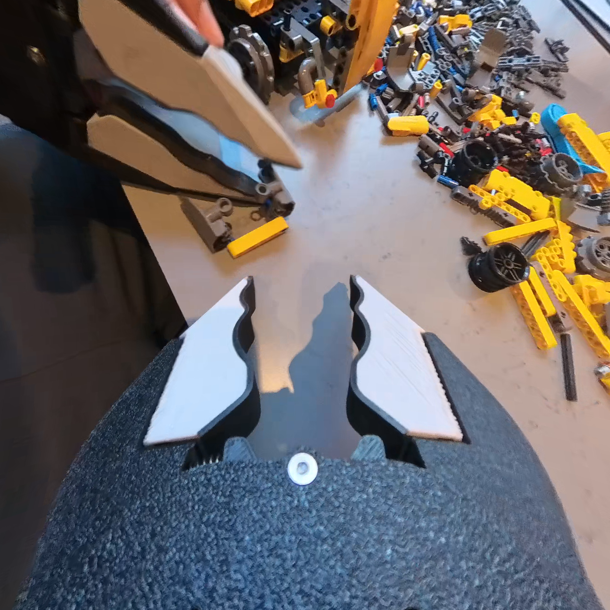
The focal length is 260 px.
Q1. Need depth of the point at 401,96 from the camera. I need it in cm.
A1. About 22.0 centimeters from the camera.

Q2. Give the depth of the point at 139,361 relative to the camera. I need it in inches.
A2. The depth is 8.7 inches.

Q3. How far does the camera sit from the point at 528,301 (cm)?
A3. I'd say 18.3 centimeters.

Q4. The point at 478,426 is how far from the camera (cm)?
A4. I'd estimate 6.4 centimeters.

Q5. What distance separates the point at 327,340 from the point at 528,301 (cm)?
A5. I'd say 15.0 centimeters.

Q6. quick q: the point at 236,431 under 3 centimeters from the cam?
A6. no

